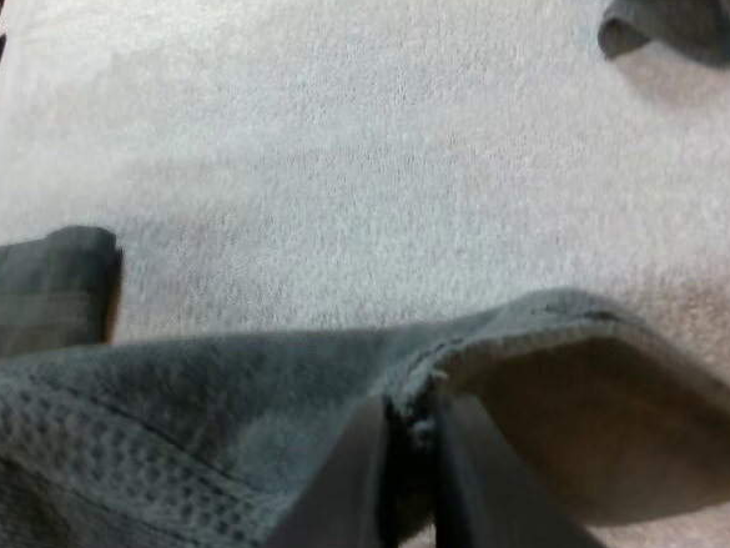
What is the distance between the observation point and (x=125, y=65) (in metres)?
0.618

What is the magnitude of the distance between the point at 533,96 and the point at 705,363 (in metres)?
0.173

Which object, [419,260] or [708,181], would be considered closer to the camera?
[708,181]

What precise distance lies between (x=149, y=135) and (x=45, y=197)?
112 millimetres

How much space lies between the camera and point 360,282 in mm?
450

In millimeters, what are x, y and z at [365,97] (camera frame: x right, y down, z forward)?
(0, -112, 485)

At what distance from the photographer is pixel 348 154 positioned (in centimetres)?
48.0

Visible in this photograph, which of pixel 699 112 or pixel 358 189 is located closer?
pixel 699 112

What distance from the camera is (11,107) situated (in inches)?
26.79

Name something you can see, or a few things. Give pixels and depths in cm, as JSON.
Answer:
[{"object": "small folded towel", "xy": [41, 295], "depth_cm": 52.7}]

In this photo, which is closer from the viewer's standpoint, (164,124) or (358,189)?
(358,189)

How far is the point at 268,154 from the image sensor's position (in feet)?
1.687

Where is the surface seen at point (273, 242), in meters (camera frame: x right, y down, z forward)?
(-0.059, -0.020, 0.491)

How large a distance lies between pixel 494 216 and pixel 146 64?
335mm

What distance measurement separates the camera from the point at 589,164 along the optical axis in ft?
1.304

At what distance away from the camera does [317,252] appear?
1.547ft

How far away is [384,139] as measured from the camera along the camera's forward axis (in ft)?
1.537

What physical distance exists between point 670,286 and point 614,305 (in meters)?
0.027
